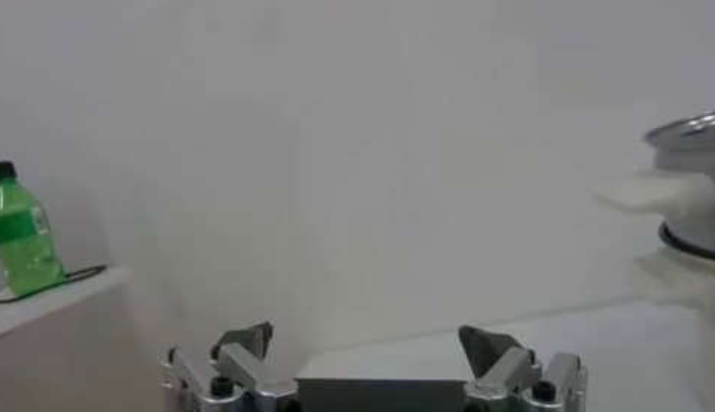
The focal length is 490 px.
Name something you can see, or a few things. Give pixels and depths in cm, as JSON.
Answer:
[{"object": "green bottle", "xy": [21, 229], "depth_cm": 58.8}]

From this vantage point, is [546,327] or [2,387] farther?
[2,387]

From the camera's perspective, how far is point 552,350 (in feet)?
1.773

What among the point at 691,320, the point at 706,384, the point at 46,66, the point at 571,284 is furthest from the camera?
the point at 46,66

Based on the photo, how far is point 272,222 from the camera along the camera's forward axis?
28.52 inches

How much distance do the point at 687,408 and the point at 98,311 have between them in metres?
0.852

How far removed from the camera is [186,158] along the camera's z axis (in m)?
0.749

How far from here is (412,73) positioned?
25.18 inches

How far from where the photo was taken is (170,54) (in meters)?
0.731

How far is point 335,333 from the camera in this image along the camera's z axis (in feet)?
2.370

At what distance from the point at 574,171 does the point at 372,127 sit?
0.262 metres

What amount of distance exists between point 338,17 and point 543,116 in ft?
0.969

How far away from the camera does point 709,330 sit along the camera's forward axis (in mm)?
326

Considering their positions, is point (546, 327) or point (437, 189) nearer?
point (546, 327)

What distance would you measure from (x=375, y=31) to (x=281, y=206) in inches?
10.79

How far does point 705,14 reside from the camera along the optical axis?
1.791 feet

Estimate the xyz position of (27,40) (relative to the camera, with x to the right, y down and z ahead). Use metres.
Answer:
(-0.547, -0.273, 0.799)

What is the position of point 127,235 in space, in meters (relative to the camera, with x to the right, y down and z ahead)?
(-0.383, 0.049, 0.802)
